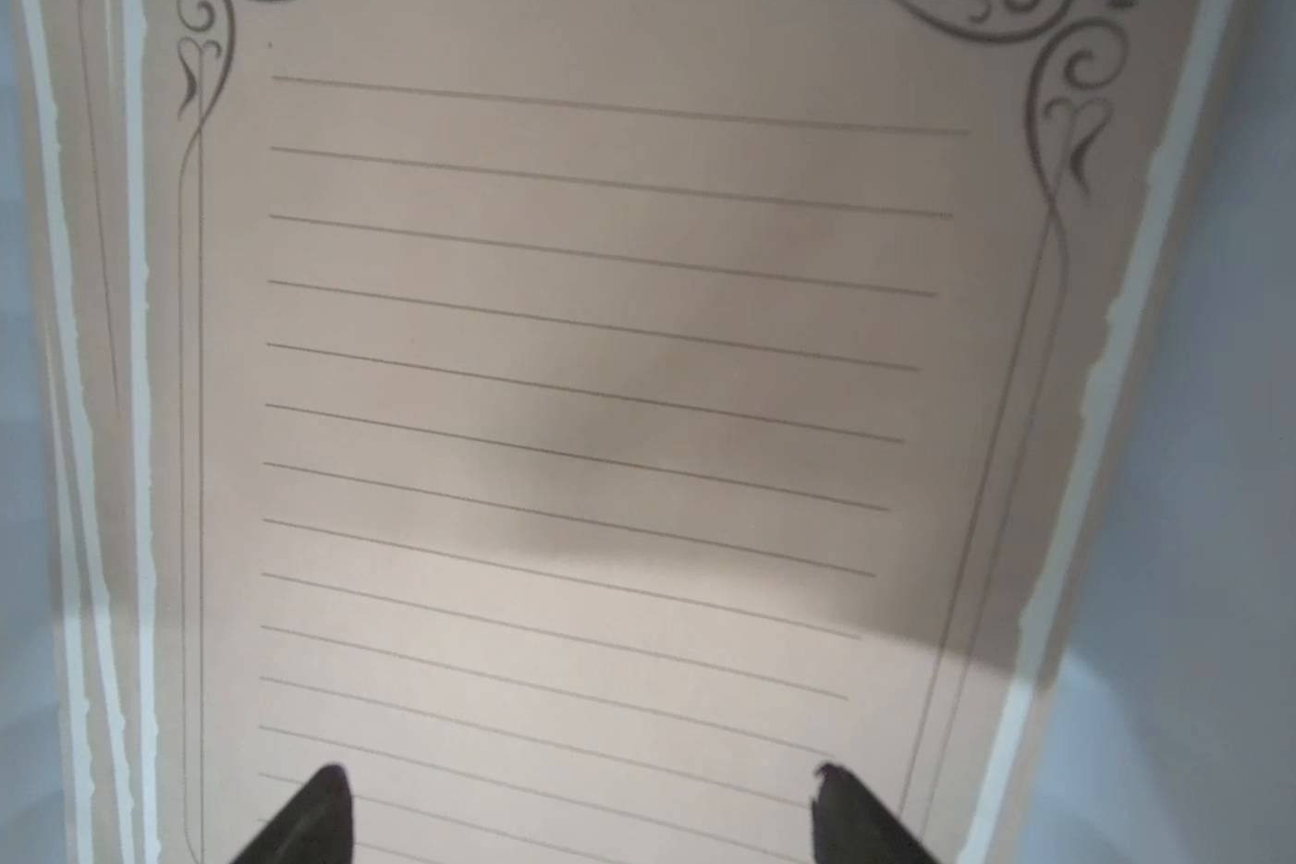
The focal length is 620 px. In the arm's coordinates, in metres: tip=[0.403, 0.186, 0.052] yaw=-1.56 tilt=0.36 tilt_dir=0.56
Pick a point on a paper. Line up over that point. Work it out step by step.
Paper: pixel (620, 258)
Spot straight below the gripper: (615, 668)
Offset right in the image: about 0.000 m
Offset up in the image: about 0.077 m
Image right, in the arm's axes = (cos(yaw), sin(yaw)) = (cos(-1.56), sin(-1.56)) = (0.011, -1.000)
Image up, in the arm's axes = (-sin(yaw), cos(yaw)) = (1.000, 0.011)
Move = offset right * image right + offset up * image up = 0.000 * (0.011, -1.000) + 0.077 * (1.000, 0.011) = (0.077, 0.001) m
Target = tip + move = (0.403, 0.186) + (0.077, 0.001) = (0.480, 0.187) m
Distance to move = sqrt(0.077^2 + 0.001^2) = 0.077 m
Lined up already (within 0.02 m)? 0.077 >= 0.02, so no
